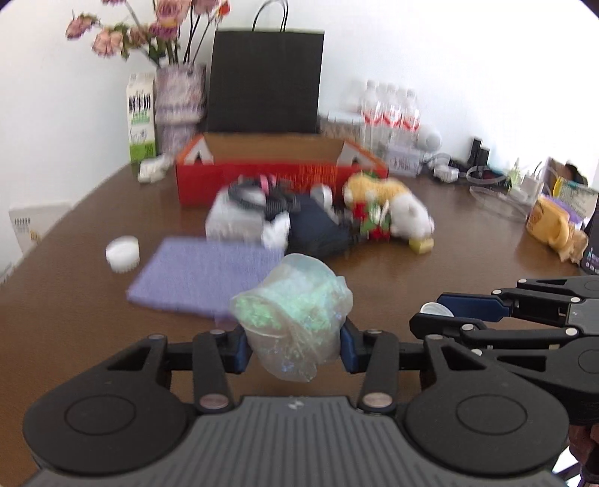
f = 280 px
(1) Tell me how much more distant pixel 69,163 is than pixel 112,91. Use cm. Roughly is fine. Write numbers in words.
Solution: Nine centimetres.
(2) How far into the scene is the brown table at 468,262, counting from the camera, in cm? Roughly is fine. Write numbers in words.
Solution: Thirty-four centimetres.
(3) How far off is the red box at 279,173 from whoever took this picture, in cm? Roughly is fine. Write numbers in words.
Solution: Forty centimetres.
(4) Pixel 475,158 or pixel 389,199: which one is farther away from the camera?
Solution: Pixel 475,158.
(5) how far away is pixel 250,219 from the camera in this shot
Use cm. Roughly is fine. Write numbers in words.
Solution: Thirty centimetres.
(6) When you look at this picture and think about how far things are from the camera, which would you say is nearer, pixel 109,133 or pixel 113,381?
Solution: Pixel 113,381.
